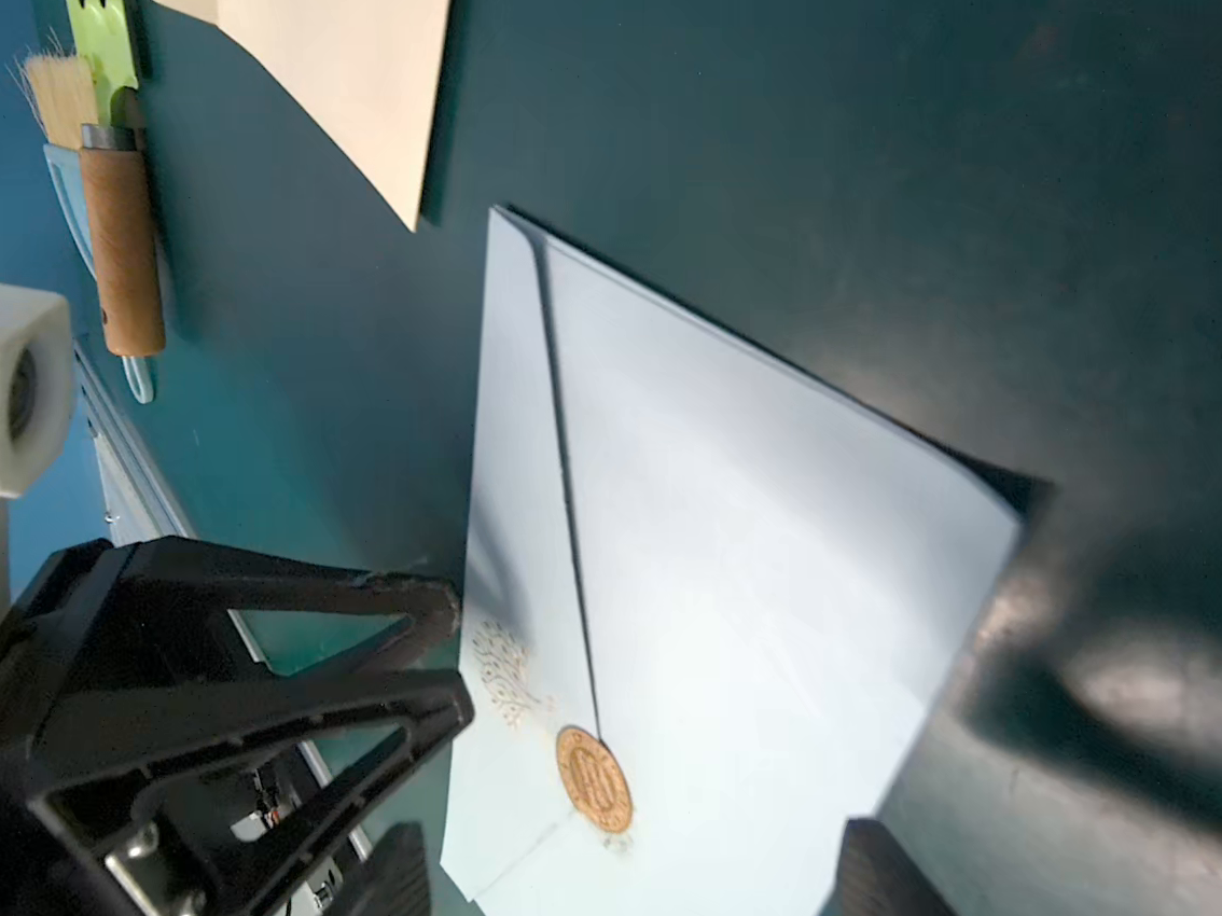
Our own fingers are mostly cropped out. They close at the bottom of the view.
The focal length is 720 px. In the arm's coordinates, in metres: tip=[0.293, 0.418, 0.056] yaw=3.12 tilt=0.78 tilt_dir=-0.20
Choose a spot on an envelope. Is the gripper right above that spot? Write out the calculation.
Envelope: pixel (735, 561)
Spot straight below the gripper: (800, 712)
Gap right in the image ≈ -0.014 m
Gap up in the image ≈ 0.022 m
Image right, in the arm's axes = (cos(yaw), sin(yaw)) = (cos(3.12), sin(3.12)) = (-1.000, 0.022)
Image up, in the arm's axes = (-sin(yaw), cos(yaw)) = (-0.022, -1.000)
Move = gap right × image right + gap up × image up = -0.014 × (-1.000, 0.022) + 0.022 × (-0.022, -1.000) = (0.014, -0.022) m
New position = tip + move = (0.293, 0.418) + (0.014, -0.022) = (0.307, 0.396) m
Length of the move = √(0.014² + (-0.022)²) = 0.026 m
Lined up (within 0.02 m)? 0.026 ≥ 0.02, so no
